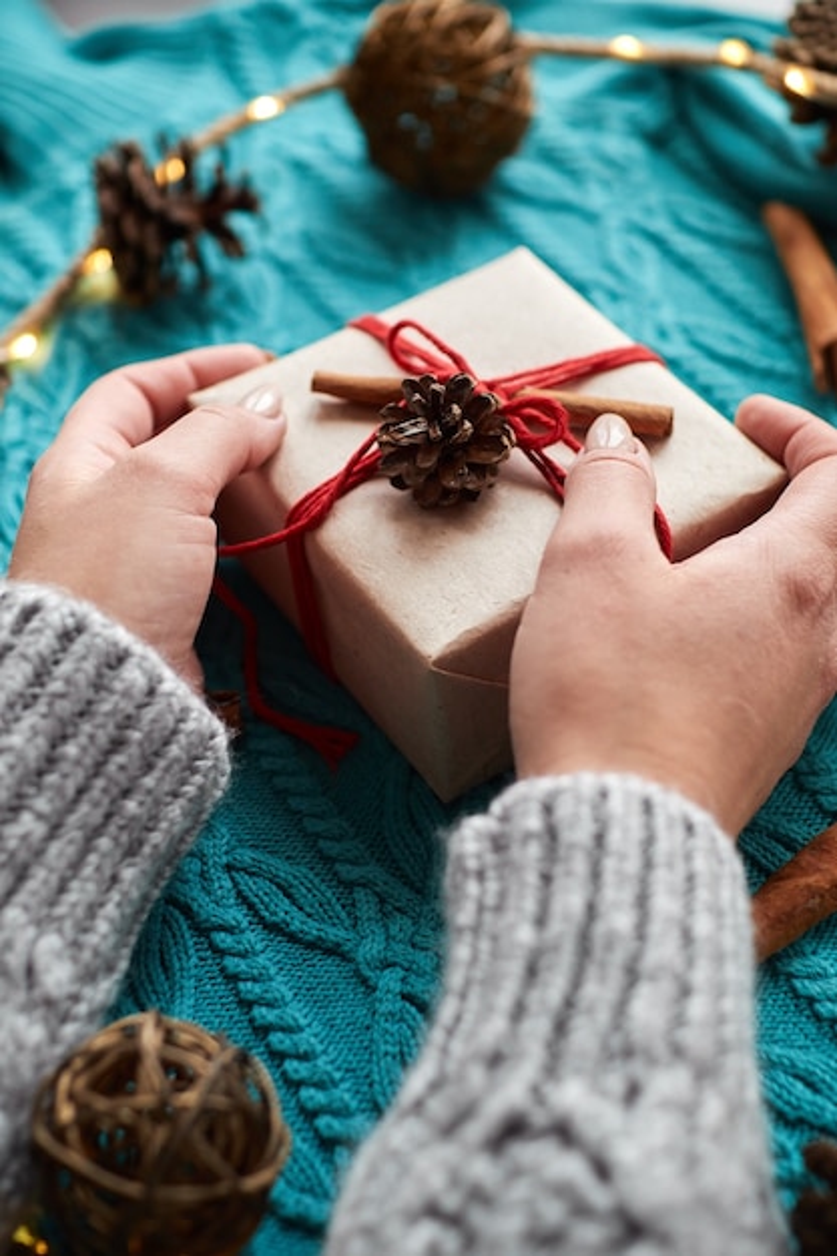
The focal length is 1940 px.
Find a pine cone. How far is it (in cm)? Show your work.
Pixel: (161, 219)
Opposite edges: (99, 211), (253, 211)
Size in pixels = 253 - 99 = 154 px
True size ≈ 5.0 cm
Depth = focal length * true size / size in pixels = 1940 * 5.0 / 154 = 63.0 cm
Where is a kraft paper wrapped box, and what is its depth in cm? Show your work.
Pixel: (478, 550)
Opposite edges: (334, 663), (627, 338)
Size in pixels = sqrt((627 - 334)^2 + (663 - 338)^2) = 438 px
True size ≈ 11.5 cm
Depth = focal length * true size / size in pixels = 1940 * 11.5 / 438 = 50.9 cm
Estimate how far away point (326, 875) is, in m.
0.504
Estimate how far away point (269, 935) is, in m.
0.496
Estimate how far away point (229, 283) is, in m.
0.652
